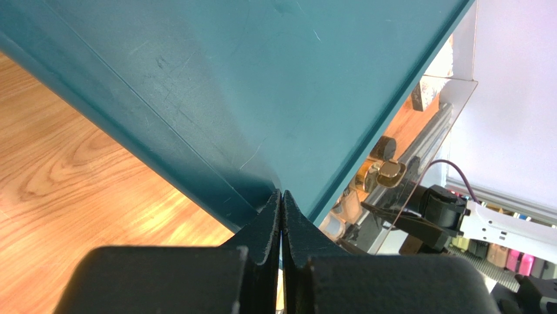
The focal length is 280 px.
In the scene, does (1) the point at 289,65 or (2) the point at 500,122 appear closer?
(1) the point at 289,65

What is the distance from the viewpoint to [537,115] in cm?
65.7

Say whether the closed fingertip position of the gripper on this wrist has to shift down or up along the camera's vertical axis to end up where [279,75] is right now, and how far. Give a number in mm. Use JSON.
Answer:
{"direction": "up", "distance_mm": 61}

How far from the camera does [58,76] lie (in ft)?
0.26

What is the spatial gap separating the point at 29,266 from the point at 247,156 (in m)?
0.22

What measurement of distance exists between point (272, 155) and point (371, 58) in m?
0.10

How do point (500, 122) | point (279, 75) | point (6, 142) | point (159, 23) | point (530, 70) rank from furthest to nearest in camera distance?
point (500, 122), point (530, 70), point (6, 142), point (279, 75), point (159, 23)

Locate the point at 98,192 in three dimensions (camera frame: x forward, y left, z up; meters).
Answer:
(0.237, 0.156, -0.027)

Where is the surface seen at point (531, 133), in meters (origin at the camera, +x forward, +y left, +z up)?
(0.690, -0.616, 0.065)

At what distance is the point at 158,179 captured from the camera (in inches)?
10.63

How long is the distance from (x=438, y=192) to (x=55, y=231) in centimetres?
61.1

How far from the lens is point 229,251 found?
0.03 metres

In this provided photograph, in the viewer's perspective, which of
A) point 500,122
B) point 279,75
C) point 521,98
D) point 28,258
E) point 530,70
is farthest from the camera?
point 500,122

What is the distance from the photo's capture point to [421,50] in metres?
0.22

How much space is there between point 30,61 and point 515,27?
0.77m

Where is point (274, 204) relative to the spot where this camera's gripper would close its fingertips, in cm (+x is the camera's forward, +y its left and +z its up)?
(-2.9, 0.3, 0.0)

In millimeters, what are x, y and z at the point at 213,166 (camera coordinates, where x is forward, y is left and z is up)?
(125, 30, -3)

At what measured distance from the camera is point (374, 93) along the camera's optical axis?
7.64 inches

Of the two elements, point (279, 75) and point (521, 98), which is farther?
point (521, 98)

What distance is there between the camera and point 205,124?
119mm

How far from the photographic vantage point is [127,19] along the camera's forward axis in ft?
0.30

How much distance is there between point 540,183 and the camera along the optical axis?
0.76 m

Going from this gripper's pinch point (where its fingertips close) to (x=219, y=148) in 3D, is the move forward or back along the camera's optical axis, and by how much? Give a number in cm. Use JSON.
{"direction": "back", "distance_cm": 2.4}

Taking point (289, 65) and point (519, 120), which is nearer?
point (289, 65)

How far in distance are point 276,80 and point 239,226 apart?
75mm

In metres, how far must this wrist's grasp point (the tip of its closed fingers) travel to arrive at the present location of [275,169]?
0.01
